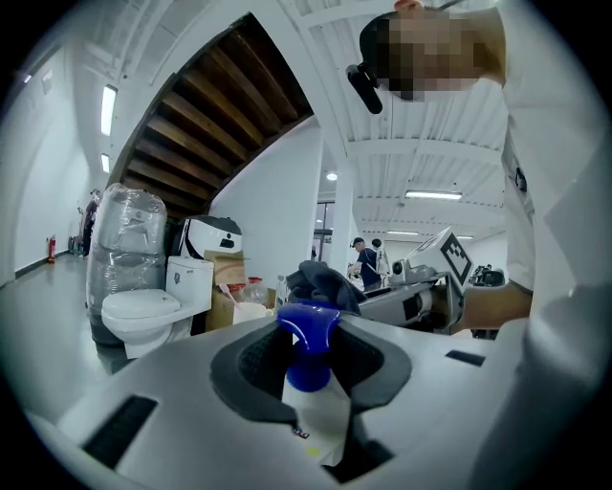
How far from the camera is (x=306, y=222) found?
1.329m

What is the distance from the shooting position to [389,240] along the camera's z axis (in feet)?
16.772

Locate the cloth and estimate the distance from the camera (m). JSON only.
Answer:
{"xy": [319, 283], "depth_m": 0.134}

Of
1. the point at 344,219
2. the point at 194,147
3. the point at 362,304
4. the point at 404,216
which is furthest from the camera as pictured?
the point at 404,216

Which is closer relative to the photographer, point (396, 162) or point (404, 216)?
point (396, 162)

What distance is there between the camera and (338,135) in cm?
152.7

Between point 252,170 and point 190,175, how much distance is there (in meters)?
0.800

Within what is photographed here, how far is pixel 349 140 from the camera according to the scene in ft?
6.067

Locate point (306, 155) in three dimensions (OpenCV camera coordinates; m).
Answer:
(0.004, -0.993, 1.462)

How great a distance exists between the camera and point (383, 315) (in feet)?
0.381

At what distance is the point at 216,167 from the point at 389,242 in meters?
5.669

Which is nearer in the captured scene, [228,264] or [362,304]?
[362,304]

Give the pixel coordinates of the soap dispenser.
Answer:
(311, 384)

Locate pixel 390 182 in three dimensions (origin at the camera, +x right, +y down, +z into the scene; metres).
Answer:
(1.792, -1.322, 2.678)

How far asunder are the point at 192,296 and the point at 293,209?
3.625ft

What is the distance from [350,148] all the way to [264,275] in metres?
2.114

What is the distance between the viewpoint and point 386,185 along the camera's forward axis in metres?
2.815

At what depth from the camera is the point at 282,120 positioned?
1.414 meters

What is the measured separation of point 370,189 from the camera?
10.388 ft
